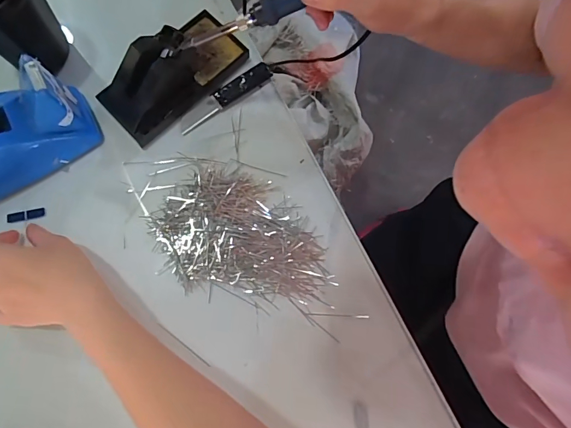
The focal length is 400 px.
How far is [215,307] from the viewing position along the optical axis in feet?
1.295

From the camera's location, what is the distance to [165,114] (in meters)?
0.417

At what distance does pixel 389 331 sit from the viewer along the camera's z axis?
0.408 metres

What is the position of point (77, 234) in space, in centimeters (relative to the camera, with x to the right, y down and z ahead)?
(-21.4, 2.1, 39.3)

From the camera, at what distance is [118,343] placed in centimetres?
28.8

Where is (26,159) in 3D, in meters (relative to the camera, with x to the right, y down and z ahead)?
(-0.253, -0.053, 0.362)

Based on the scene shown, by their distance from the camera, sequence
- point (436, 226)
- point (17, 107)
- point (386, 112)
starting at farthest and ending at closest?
point (386, 112)
point (436, 226)
point (17, 107)

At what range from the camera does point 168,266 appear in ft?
1.286

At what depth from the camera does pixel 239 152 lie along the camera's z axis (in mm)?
426

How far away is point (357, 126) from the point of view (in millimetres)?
861

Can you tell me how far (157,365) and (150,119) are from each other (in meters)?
0.248

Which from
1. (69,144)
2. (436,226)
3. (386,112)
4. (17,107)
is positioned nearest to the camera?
(17,107)

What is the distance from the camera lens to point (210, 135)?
1.388ft

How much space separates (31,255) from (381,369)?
33.2cm

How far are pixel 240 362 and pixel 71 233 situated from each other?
21.2cm

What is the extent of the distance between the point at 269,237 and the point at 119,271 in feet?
0.503

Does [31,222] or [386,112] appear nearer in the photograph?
[31,222]

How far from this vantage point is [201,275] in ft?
1.293

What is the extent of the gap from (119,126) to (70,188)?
8.3 cm

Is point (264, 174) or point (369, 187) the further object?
point (369, 187)

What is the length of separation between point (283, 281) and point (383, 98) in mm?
1197

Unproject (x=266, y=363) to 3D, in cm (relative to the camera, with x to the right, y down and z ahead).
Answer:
(-2.0, 14.1, 39.5)

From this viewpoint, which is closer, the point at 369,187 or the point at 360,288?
the point at 360,288
